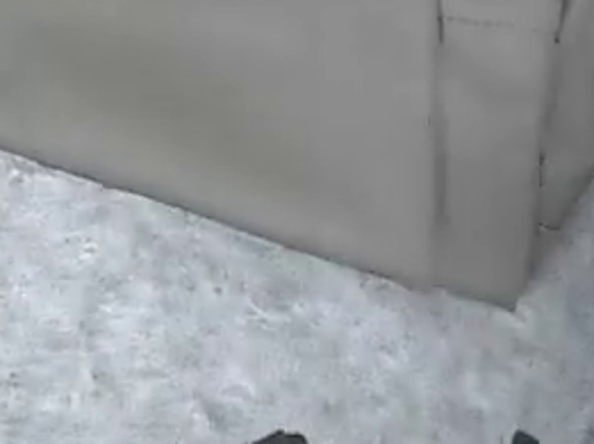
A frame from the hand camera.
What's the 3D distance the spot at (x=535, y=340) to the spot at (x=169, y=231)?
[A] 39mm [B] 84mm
B
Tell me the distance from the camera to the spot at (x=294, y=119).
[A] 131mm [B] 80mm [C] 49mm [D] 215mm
D
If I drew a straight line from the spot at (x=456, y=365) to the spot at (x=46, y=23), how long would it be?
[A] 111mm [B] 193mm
A
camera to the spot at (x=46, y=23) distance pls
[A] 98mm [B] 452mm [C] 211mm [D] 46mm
C
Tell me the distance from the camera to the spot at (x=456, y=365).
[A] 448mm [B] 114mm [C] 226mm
C
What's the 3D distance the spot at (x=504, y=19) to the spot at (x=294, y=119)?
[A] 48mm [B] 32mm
A
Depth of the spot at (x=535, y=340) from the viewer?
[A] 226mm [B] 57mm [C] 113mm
A
